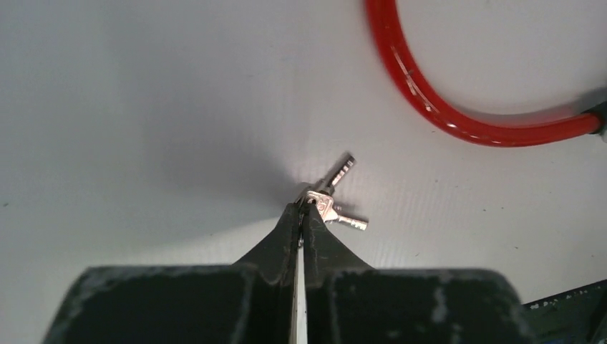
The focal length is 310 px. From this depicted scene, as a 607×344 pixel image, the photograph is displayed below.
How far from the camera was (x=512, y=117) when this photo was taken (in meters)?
0.185

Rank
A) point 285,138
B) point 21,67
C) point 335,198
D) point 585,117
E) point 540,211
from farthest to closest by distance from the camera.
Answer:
point 540,211
point 585,117
point 335,198
point 285,138
point 21,67

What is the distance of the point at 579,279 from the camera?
0.300m

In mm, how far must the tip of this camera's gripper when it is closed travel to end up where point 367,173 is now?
41

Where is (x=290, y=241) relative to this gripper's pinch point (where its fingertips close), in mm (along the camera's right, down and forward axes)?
(-3, 4, -53)

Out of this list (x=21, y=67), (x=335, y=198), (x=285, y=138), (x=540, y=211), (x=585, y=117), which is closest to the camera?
(x=21, y=67)

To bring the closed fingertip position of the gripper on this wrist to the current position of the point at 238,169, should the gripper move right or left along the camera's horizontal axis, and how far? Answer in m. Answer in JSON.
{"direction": "left", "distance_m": 0.028}

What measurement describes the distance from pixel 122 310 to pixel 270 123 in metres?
0.110

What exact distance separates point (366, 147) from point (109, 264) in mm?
130

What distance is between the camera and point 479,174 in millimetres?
194

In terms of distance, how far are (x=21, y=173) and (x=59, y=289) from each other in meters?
0.053

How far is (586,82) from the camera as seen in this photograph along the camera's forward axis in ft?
0.645

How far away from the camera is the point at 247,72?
12.4 centimetres

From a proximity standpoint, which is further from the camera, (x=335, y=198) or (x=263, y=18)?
(x=335, y=198)

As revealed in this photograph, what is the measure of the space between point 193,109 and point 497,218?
21.3 cm

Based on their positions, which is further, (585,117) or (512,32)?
(585,117)

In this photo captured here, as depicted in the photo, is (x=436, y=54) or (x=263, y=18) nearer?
(x=263, y=18)

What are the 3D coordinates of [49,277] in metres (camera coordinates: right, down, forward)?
(-0.107, 0.044, 0.127)

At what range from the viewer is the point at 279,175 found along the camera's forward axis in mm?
146

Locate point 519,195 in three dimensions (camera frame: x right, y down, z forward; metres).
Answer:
(0.152, 0.016, 0.217)

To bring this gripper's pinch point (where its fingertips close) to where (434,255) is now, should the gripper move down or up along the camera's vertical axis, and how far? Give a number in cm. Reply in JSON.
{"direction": "down", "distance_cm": 3.8}

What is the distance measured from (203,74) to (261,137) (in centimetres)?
3.5

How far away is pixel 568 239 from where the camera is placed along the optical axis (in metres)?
0.264

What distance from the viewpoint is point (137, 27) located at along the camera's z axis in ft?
0.349

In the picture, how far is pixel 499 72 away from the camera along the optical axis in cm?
16.9

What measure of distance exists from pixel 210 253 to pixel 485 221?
0.185 m

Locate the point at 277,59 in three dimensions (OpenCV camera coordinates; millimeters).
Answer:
(-11, -47, 126)
